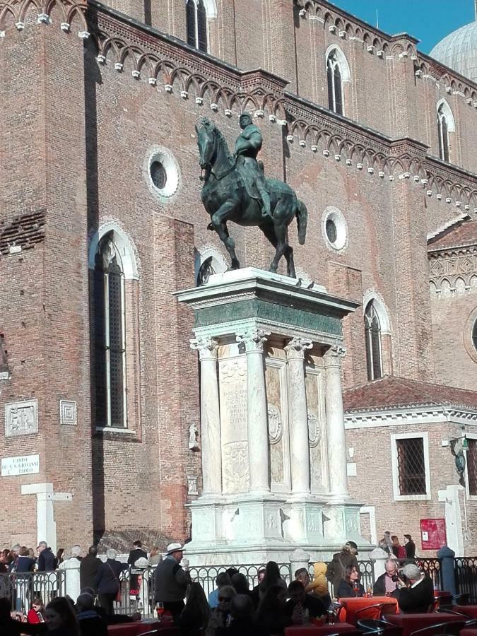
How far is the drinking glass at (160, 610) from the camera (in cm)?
1467.2
